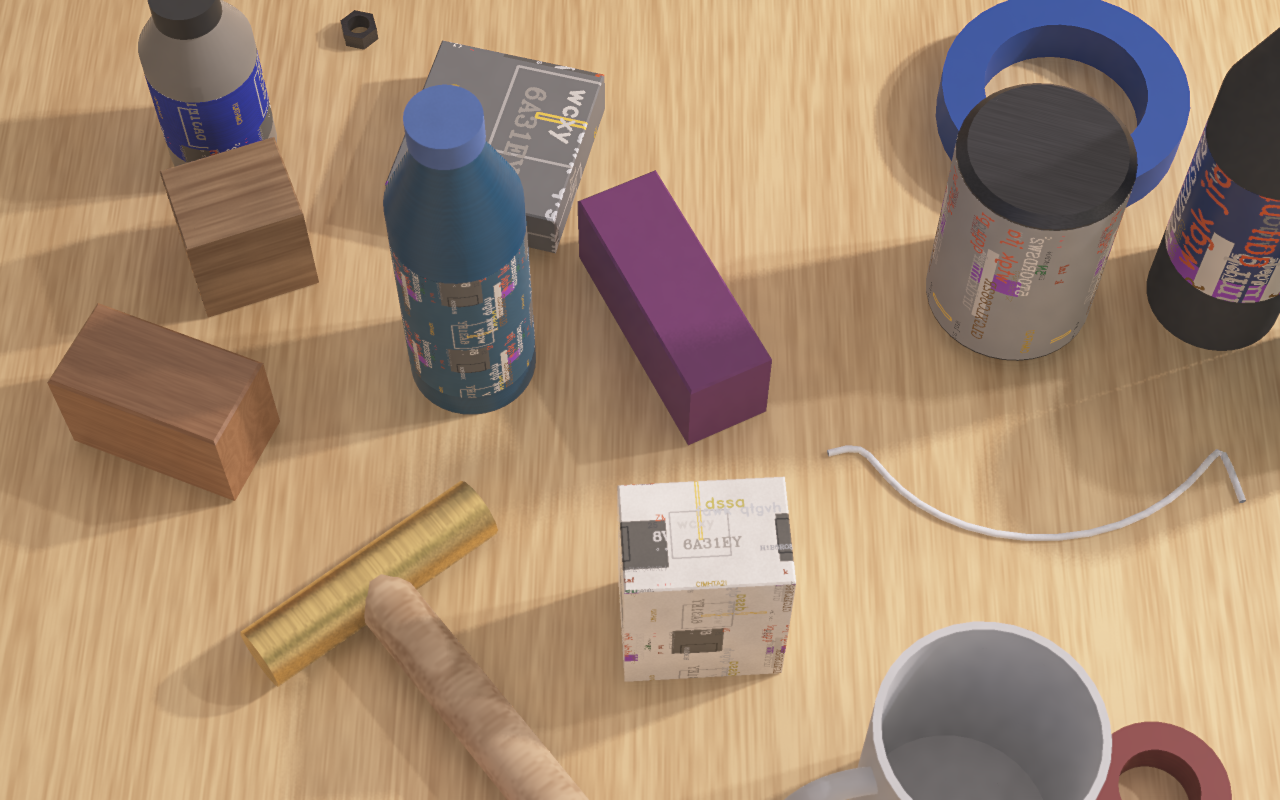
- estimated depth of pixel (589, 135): 38.7 inches
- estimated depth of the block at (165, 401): 34.2 inches
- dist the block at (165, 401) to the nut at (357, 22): 9.9 inches
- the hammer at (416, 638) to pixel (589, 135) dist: 10.5 inches
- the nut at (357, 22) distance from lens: 40.6 inches
